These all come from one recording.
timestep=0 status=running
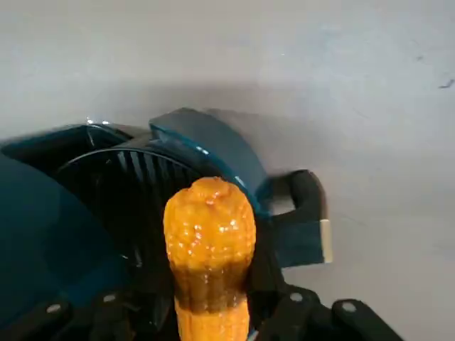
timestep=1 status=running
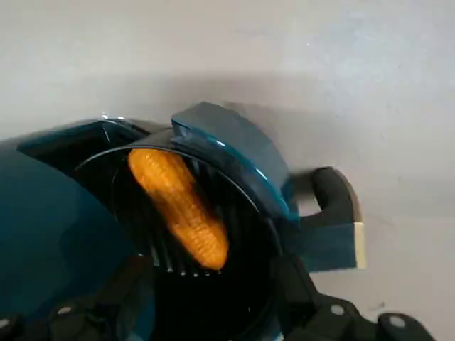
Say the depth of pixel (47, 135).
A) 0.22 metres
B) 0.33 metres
A
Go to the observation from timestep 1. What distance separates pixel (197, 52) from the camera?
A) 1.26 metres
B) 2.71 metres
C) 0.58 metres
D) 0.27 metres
D
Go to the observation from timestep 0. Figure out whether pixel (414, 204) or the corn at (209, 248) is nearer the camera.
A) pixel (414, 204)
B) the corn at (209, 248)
B
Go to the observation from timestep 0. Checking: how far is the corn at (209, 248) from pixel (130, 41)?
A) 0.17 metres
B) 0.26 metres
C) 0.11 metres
B
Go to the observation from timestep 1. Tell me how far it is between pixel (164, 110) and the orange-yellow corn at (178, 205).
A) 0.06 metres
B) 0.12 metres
B
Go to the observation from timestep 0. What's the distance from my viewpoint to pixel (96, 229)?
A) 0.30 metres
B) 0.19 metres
B
